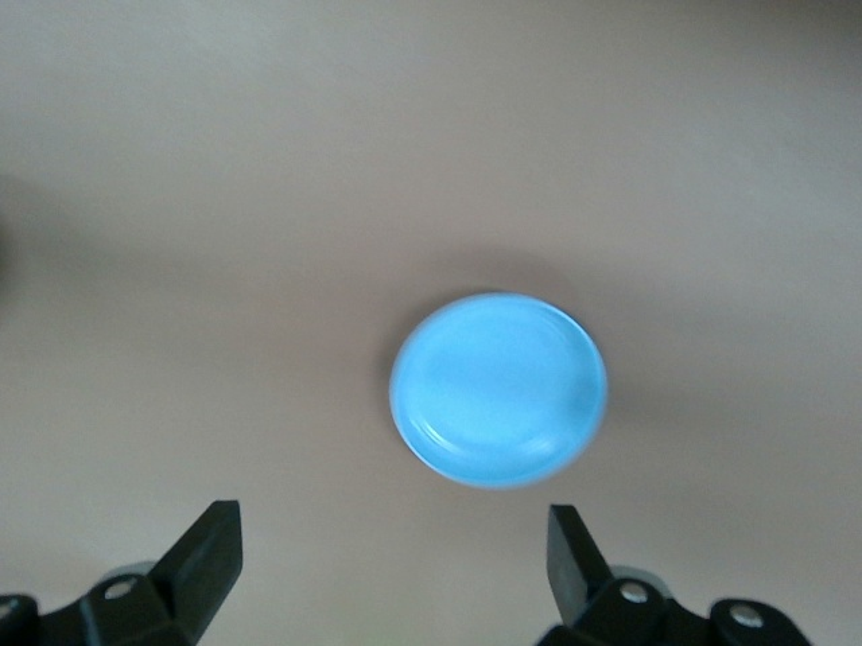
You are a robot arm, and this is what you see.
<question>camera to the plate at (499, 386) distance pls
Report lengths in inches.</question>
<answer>That's 20.1 inches.</answer>
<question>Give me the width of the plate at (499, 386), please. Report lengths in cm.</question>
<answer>That'd be about 20.6 centimetres.</answer>
